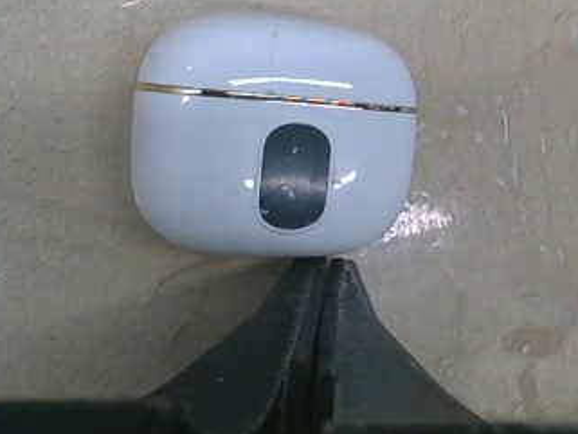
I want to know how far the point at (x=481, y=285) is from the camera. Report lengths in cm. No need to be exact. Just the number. 17
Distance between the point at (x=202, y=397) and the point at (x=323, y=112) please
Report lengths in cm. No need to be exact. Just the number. 6
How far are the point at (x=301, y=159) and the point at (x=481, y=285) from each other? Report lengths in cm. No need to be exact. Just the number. 7
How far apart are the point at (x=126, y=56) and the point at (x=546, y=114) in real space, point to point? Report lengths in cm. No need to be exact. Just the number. 10
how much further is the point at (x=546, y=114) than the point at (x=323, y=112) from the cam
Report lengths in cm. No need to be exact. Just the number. 4
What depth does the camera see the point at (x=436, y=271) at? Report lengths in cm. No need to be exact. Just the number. 16
